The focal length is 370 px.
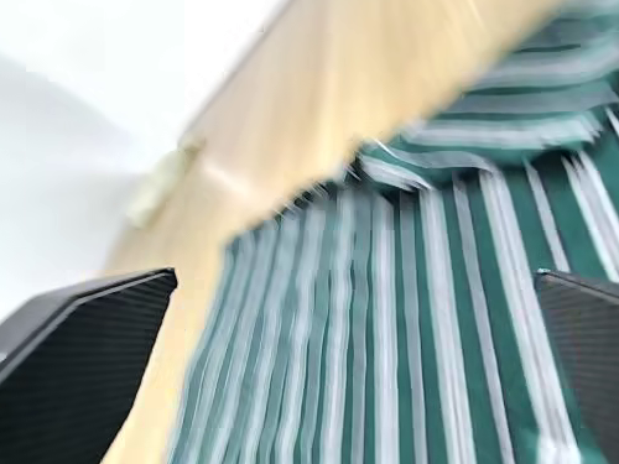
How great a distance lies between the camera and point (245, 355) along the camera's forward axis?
29.5 cm

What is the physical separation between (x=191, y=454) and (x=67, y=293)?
10.50 inches

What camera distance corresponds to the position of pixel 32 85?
33.59 inches

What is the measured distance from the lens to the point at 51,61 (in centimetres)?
87.7

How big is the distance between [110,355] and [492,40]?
0.289 m

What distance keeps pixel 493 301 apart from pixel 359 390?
0.087 metres

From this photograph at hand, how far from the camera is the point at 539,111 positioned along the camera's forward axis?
0.192m

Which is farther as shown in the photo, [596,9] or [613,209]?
[596,9]

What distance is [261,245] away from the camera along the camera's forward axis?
0.361m

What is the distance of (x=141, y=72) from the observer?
2.937ft

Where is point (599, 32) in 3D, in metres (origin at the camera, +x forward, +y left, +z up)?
(0.186, -0.154, 0.106)

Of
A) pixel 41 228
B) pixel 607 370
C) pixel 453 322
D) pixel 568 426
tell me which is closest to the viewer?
pixel 607 370

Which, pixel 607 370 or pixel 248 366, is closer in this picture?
pixel 607 370

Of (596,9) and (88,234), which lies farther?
(88,234)

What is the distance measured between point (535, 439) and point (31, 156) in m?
0.949

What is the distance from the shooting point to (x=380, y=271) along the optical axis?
0.231 meters

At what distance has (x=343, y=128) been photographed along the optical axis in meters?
0.356

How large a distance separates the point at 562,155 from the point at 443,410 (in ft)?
0.444

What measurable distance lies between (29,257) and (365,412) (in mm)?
762

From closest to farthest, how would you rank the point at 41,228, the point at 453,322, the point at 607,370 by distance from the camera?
the point at 607,370
the point at 453,322
the point at 41,228

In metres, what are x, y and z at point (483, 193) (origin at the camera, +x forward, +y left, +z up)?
(0.198, -0.096, 0.021)

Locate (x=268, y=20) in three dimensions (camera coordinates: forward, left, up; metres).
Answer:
(0.802, 0.085, 0.442)

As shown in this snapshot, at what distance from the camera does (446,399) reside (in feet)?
0.537
